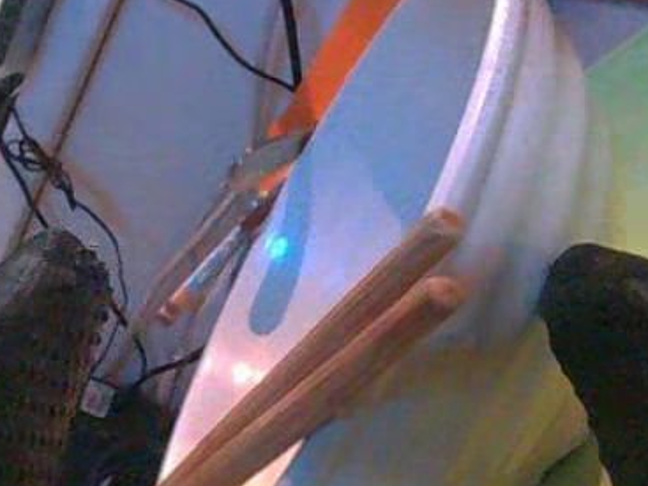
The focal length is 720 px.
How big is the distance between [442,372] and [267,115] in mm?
436

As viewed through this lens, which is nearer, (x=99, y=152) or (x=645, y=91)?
(x=645, y=91)

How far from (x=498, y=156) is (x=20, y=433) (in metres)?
0.064

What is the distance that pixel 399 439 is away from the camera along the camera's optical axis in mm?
97

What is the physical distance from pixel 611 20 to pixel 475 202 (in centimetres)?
18.1

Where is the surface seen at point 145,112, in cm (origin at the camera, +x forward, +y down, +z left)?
(51.8, -9.7, 13.3)

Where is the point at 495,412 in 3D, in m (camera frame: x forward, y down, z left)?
(0.104, 0.024, -0.024)

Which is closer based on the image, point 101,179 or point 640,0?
point 640,0

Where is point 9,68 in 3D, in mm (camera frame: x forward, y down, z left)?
(467, -120, 216)

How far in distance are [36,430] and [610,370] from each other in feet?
0.217

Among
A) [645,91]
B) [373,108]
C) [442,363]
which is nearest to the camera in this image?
[442,363]

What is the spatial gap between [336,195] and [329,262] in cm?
2.2

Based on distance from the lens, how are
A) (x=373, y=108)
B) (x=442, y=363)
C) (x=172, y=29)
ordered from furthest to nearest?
(x=172, y=29)
(x=373, y=108)
(x=442, y=363)

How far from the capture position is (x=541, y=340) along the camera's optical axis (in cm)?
10.2

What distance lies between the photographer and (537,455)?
0.421 feet

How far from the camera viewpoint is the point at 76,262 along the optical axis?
92 millimetres

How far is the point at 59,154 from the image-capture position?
1.749 ft

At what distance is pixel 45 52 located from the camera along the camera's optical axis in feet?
1.598

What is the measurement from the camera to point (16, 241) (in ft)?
1.815

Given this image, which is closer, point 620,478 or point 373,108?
point 620,478

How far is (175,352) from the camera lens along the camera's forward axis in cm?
59.0

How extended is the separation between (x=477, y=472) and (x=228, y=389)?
0.120 m

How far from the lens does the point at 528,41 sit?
0.105m
